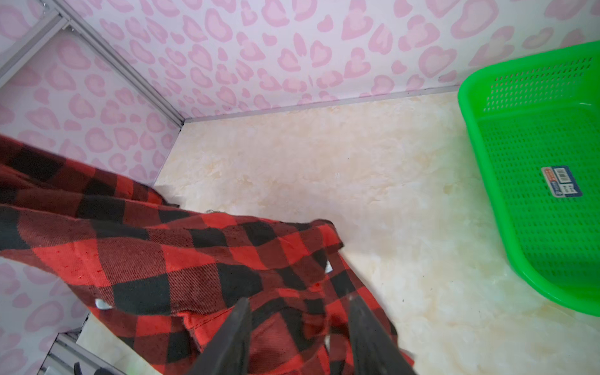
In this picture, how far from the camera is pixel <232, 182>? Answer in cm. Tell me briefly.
From the lens, pixel <232, 182> is about 62.3 cm away.
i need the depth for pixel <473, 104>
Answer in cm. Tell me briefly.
The distance between the lens and pixel <473, 104> is 42.5 cm.
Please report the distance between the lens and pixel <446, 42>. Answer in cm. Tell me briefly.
In this image, the depth of pixel <446, 42> is roughly 46.2 cm.
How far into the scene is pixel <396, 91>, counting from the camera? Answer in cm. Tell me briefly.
Pixel <396, 91> lies at roughly 58.1 cm from the camera.
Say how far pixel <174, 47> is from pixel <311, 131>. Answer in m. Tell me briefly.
A string stretched from pixel <174, 47> to pixel <311, 131> would measure 0.455 m.
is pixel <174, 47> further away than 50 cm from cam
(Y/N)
Y
